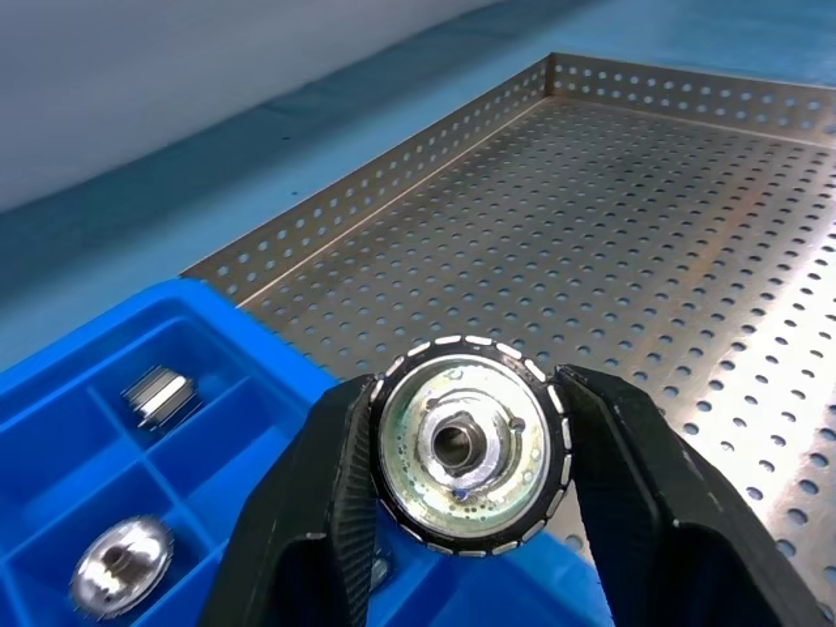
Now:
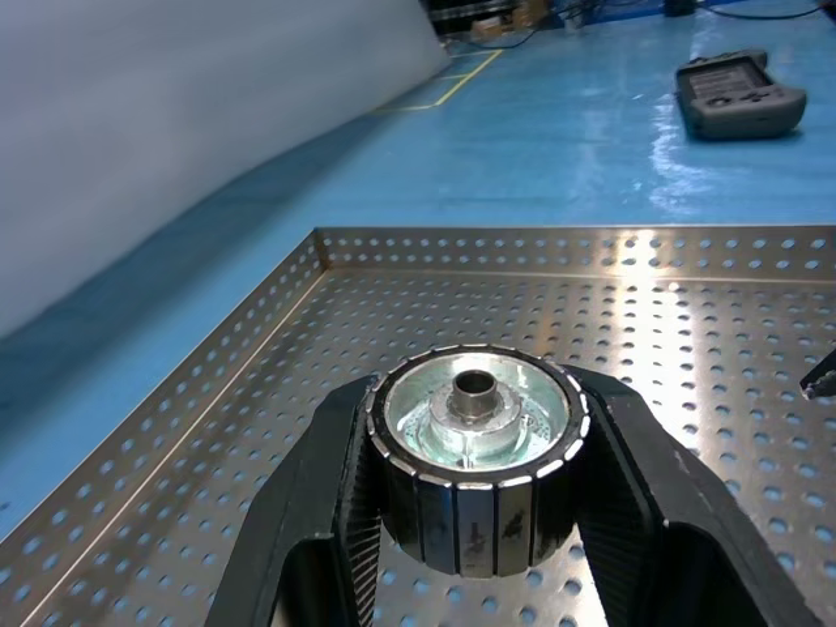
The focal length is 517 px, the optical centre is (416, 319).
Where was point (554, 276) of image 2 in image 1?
[767, 136]
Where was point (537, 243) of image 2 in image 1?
[763, 99]
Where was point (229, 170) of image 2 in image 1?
[466, 1]
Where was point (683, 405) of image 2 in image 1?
out of view
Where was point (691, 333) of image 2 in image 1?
out of view
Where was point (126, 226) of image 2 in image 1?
[376, 29]
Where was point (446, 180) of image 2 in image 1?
[675, 46]
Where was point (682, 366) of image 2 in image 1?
out of view
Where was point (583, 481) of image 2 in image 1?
on the gripper
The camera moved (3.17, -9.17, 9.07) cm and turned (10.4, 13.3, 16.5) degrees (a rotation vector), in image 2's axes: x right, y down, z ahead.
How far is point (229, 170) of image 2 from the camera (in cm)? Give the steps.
Same point in image 1: (466, 1)
Lens distortion: small
Corrected for the turn = (466, 1) rotated by (-10.4, -13.3, -16.5) degrees = (274, 128)
Parallax in x = 274 - 229 = 45 px
Pixels from centre = 274 - 416 = -142 px
Depth = (focal length * move right - pixels from centre * move ahead) / parallax = (517 * 3.17 - (-142) * 9.07) / 45 = (1638.89 - (-1287.94)) / 45 = 2926.83 / 45 = 65.0 cm
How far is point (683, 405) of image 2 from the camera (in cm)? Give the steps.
Same point in image 1: out of view, so can't triangulate
Depth ≈ 26.7 cm
